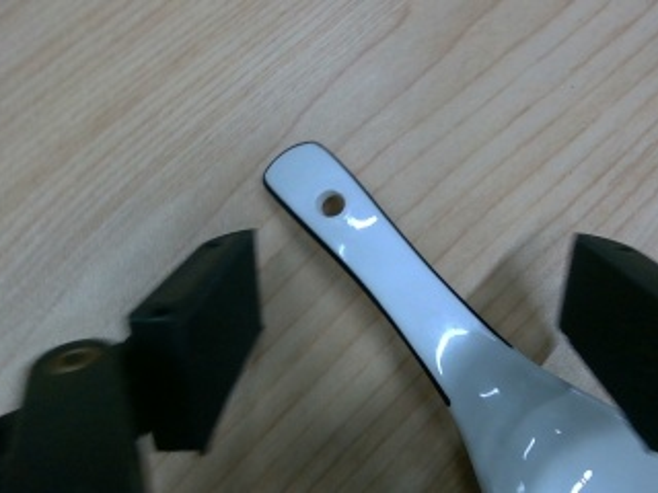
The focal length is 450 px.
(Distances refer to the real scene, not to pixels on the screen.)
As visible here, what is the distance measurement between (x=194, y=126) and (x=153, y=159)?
0.013 m

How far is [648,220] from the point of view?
0.358 ft

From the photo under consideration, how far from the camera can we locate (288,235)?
110 millimetres

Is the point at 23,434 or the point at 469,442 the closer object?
the point at 23,434

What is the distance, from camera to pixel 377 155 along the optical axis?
114 mm

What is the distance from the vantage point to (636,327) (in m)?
0.066

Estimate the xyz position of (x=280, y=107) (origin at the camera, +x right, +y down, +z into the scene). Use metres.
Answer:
(-0.012, -0.036, 0.118)

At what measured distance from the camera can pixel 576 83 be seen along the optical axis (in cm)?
11.8

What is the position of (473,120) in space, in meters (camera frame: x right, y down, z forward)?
(0.039, -0.034, 0.116)

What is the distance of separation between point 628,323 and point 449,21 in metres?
0.095

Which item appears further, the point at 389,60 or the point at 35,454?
the point at 389,60

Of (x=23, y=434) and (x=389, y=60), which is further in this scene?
(x=389, y=60)

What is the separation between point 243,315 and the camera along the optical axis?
0.277 feet

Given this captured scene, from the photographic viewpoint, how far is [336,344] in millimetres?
104

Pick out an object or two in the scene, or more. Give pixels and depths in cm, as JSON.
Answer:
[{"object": "spoon", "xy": [418, 298], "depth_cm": 9.3}]

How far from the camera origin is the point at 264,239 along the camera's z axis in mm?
110

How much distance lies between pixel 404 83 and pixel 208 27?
5.5 cm

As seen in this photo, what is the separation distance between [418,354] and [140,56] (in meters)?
0.104
